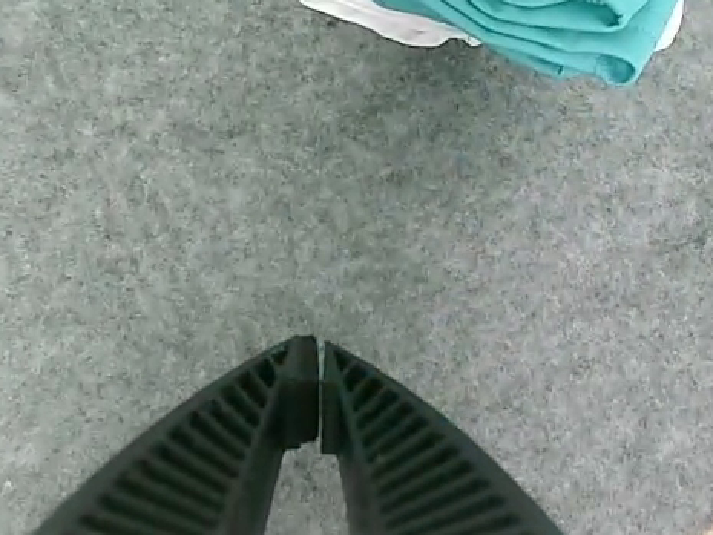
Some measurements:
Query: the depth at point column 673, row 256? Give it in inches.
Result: Roughly 10.5 in.
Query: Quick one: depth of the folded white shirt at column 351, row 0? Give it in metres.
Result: Maybe 0.244 m.
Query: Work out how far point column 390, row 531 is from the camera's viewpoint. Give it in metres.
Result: I'd estimate 0.088 m.
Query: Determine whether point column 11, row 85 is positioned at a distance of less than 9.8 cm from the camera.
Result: No.
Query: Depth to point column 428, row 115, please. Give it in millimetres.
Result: Its depth is about 258 mm.
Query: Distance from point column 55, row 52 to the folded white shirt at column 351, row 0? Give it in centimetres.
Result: Roughly 10.6 cm.
